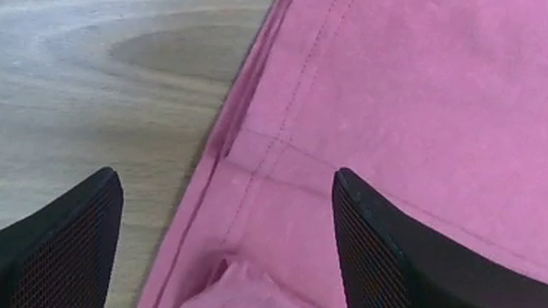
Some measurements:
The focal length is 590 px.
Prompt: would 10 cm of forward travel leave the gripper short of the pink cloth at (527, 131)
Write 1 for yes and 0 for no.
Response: 0

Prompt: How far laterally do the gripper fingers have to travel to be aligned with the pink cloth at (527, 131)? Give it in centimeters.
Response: 12.3 right

